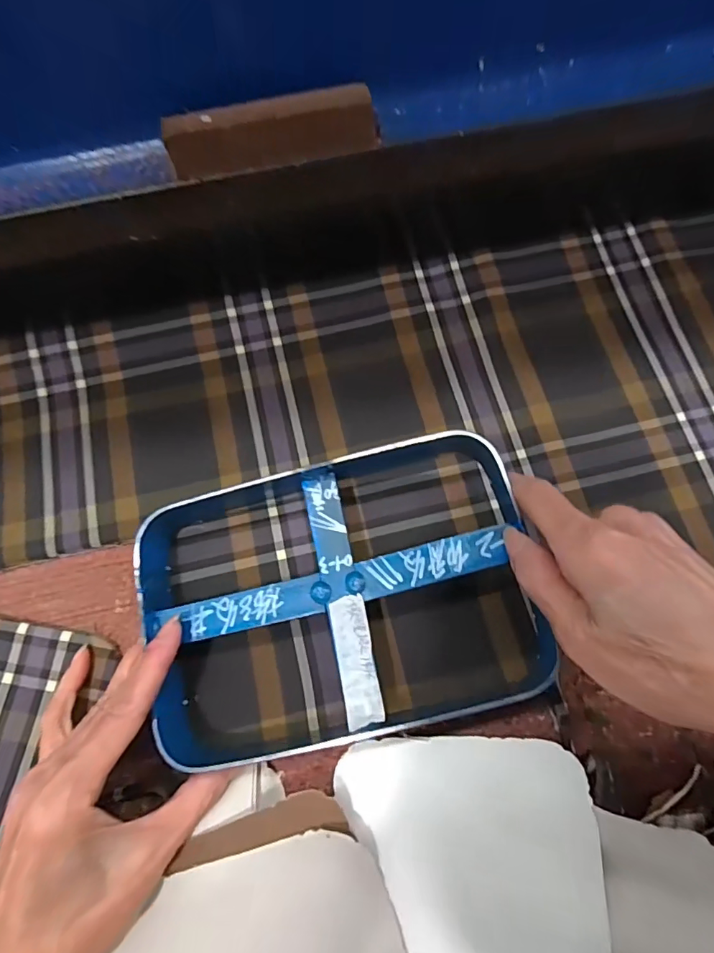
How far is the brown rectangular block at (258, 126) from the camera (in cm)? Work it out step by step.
Edge pixels: (167, 153), (375, 115)
Real size ≈ 9.7 cm
Size in pixels = sqrt((375 - 167)^2 + (153 - 115)^2) = 211 px
Focal length ≈ 470 px
Depth = focal length * real size / size in pixels = 470 * 9.7 / 211 = 21.6 cm
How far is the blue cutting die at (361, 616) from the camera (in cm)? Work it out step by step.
Edge pixels: (142, 624), (524, 528)
Real size ≈ 21.5 cm
Size in pixels = sqrt((524 - 142)^2 + (624 - 528)^2) = 394 px
Depth = focal length * real size / size in pixels = 470 * 21.5 / 394 = 25.6 cm
